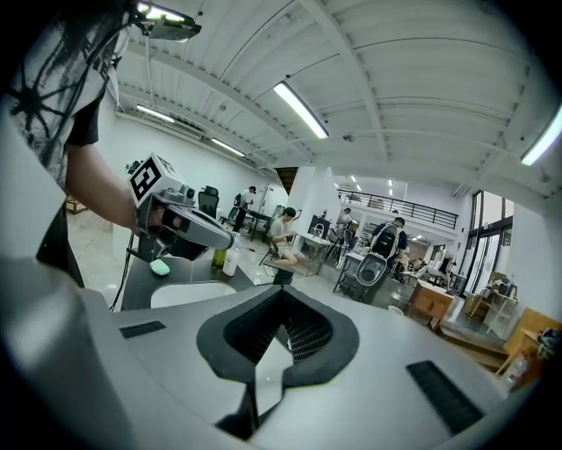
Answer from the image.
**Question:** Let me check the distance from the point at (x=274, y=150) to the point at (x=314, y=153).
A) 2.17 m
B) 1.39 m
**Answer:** B

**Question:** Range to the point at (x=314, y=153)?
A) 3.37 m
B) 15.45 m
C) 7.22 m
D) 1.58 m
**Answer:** A

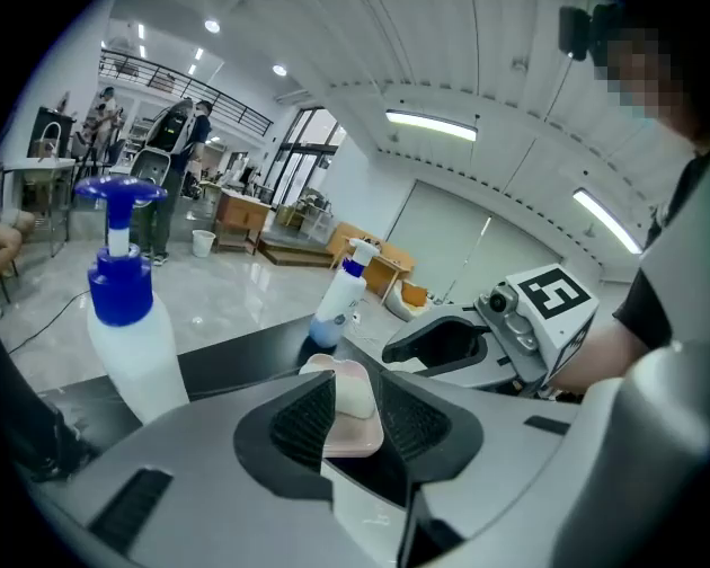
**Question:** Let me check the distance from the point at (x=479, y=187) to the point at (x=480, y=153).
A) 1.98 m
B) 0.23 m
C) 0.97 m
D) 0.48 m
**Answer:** C

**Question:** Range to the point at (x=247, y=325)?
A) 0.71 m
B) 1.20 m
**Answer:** B

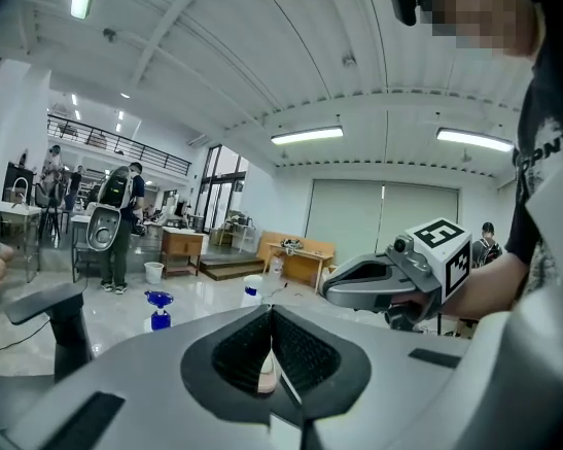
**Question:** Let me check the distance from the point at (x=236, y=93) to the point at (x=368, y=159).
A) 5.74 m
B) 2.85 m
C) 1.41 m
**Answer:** B

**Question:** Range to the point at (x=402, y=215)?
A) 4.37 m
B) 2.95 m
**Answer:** B

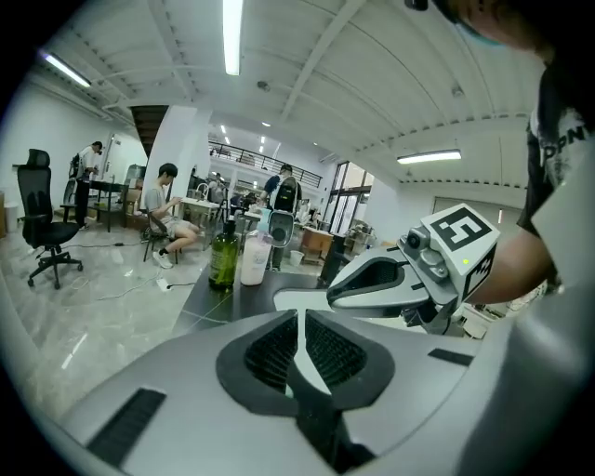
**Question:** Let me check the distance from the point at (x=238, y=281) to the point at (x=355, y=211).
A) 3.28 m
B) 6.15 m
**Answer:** B

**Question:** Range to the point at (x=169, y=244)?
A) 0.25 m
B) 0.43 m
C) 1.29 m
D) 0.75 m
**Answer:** C

